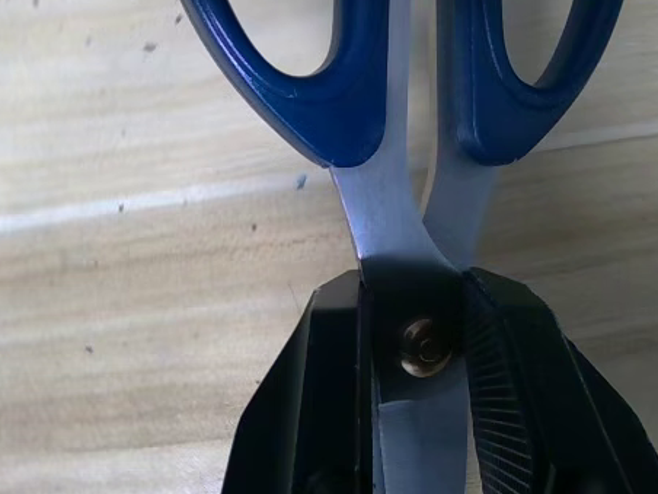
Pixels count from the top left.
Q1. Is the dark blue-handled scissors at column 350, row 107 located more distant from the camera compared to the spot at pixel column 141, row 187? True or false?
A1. False

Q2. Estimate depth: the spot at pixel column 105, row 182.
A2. 15.6 centimeters

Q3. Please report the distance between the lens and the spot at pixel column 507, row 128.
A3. 8.6 centimeters

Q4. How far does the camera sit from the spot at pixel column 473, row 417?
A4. 8.9 centimeters

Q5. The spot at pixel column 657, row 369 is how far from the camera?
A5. 12.9 centimeters

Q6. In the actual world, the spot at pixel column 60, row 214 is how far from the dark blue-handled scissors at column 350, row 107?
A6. 10.5 centimeters

